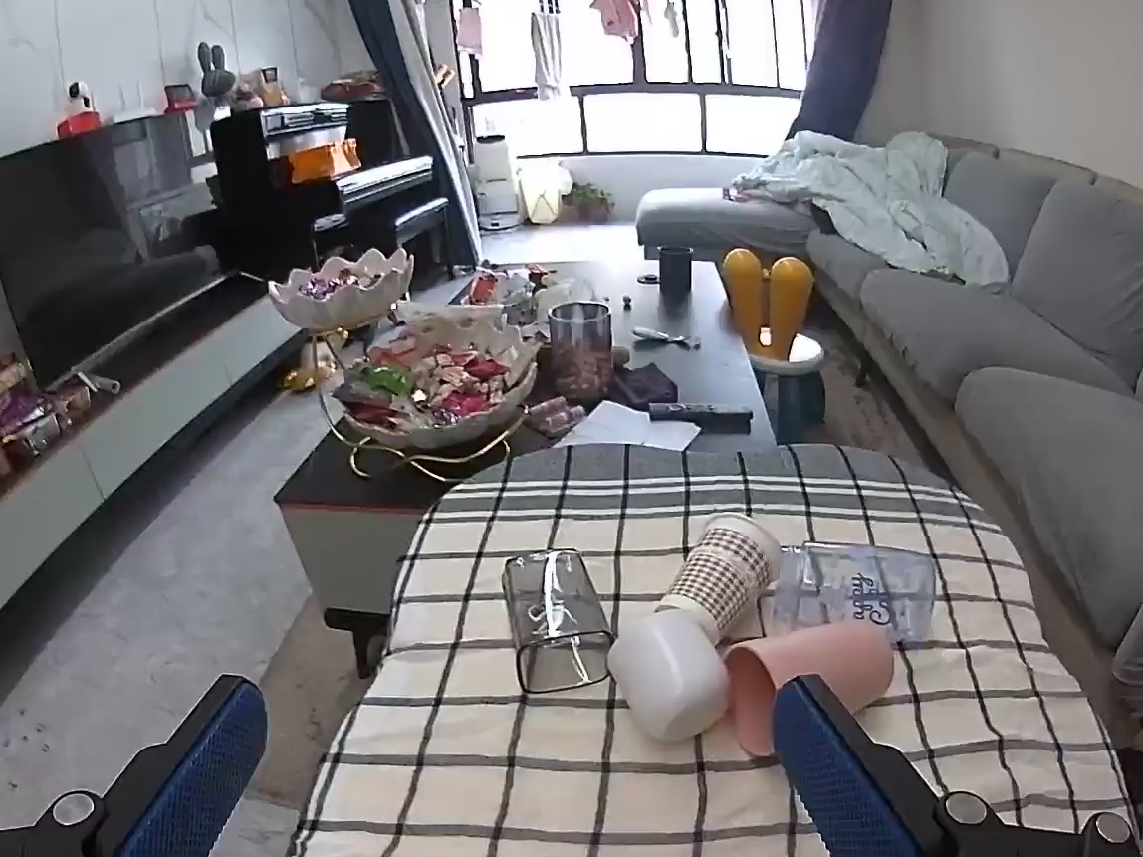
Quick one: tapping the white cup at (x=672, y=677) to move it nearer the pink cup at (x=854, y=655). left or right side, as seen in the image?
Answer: left
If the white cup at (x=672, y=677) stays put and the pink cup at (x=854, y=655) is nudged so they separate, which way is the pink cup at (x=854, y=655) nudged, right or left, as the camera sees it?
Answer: right
